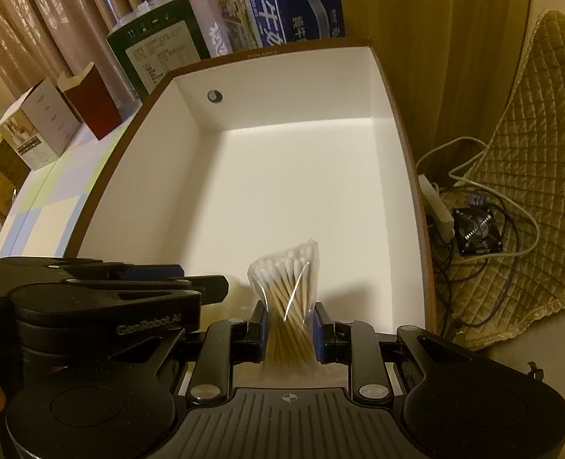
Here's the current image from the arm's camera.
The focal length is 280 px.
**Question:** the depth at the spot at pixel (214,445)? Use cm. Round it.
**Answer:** 4 cm.

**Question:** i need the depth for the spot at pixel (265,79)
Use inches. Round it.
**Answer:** 12 in.

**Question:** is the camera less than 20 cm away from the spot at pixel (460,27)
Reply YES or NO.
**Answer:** NO.

